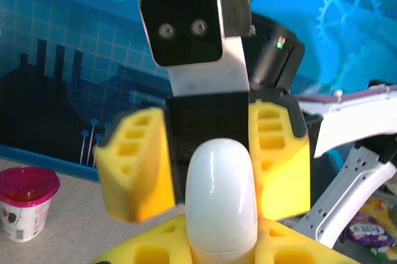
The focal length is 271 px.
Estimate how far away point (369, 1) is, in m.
0.623
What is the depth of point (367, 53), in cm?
66.4
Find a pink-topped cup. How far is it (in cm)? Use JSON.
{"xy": [26, 200], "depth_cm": 42.9}
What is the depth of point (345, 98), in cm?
34.8
